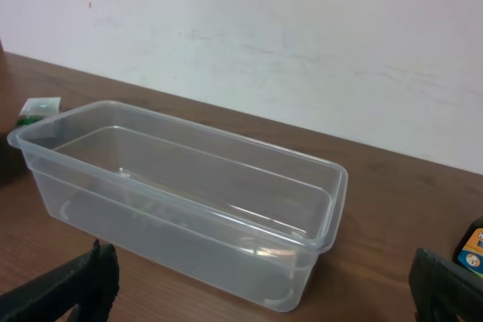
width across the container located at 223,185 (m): 0.15
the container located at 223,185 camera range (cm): 37
